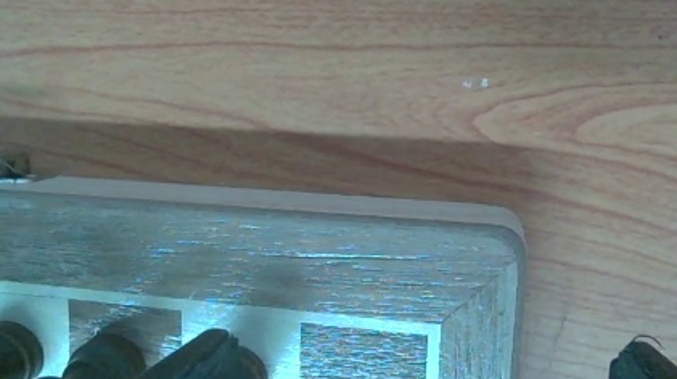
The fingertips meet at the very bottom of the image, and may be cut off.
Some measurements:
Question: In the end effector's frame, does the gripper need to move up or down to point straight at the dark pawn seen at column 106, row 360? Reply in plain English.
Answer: To aim directly at the dark pawn seen at column 106, row 360, the end effector must shift, in its own frame, down.

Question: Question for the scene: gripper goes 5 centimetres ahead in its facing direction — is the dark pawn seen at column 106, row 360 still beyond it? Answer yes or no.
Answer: no

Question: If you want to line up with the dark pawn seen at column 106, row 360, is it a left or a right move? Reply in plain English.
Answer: Measured against the claw, the dark pawn seen at column 106, row 360 lies left.

